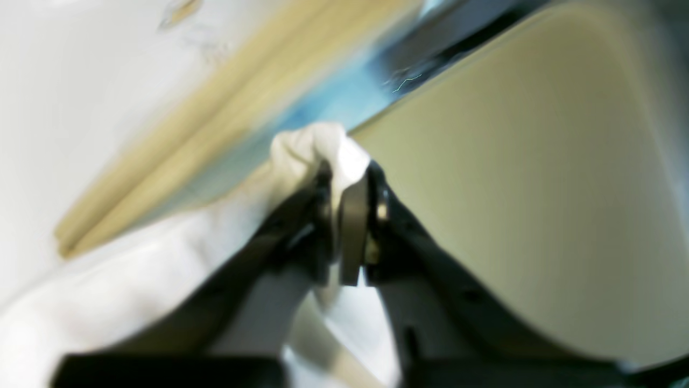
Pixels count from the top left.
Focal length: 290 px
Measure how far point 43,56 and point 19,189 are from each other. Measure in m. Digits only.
0.139
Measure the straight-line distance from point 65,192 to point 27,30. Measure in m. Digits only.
0.168
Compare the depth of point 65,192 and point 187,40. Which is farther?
point 187,40
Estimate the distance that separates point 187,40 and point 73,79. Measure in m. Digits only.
0.169
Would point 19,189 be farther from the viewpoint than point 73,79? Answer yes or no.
no
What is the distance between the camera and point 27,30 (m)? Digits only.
0.261
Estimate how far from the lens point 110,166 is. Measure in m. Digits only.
0.263
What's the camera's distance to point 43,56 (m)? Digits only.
0.263
